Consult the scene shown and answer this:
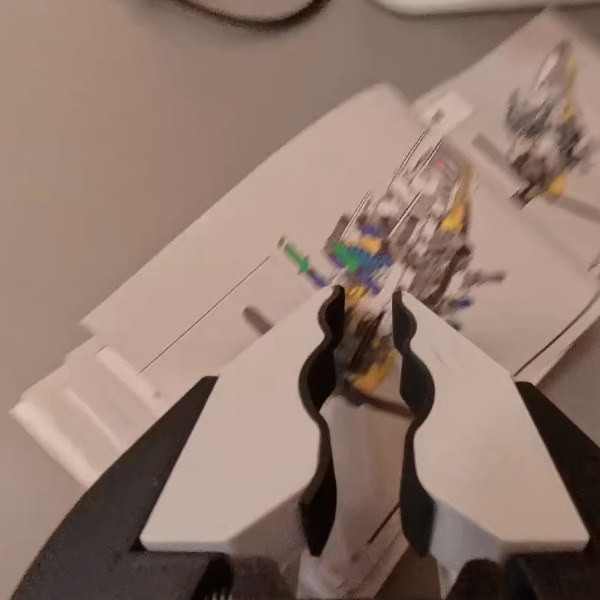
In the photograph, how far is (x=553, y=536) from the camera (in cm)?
5.6

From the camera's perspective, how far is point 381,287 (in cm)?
16.2

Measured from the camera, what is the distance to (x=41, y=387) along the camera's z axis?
0.160m

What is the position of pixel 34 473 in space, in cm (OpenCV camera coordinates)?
(-8.2, 5.7, 15.1)

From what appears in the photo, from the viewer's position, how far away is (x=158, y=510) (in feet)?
0.230

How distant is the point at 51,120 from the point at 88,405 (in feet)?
0.399

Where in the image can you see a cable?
(219,16)

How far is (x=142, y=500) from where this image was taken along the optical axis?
72 millimetres

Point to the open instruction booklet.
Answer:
(251, 248)

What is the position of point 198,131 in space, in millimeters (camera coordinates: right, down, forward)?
(-41, -72, 213)

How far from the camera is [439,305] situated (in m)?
0.158

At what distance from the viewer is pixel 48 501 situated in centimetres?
14.8

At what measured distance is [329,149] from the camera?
181 millimetres
